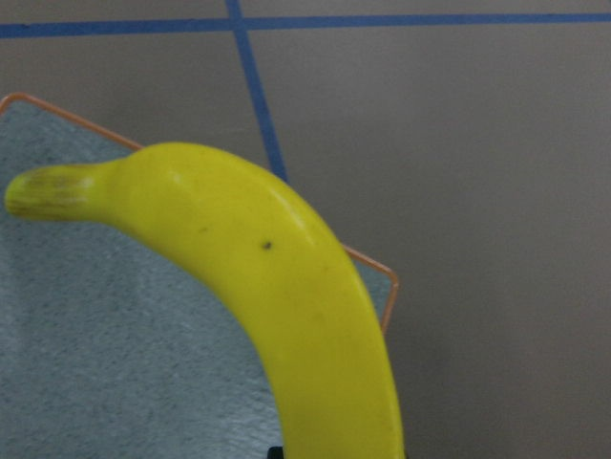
I'd like to know which is nearer the camera: the point at [515, 422] or the point at [434, 40].
Answer: The point at [515, 422].
Are the camera and the point at [450, 127] separated by more than 14cm? (yes/no)
Answer: Yes.
The point at [283, 21] — depth?
Answer: About 33cm.
Which of the point at [389, 308] and the point at [8, 431] is at the greater distance from the camera?
Answer: The point at [389, 308].
What depth would a depth sensor at the camera report for the point at [308, 131]?
Answer: About 31cm.
What is the distance between the point at [8, 431] and the point at [283, 21], measured point to point?
Answer: About 30cm.
